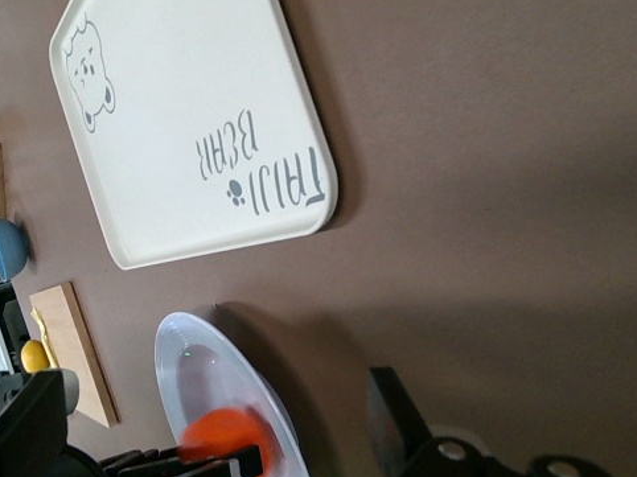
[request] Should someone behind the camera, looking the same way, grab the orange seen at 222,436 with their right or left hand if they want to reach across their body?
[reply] right
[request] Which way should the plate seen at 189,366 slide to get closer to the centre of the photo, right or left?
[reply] right
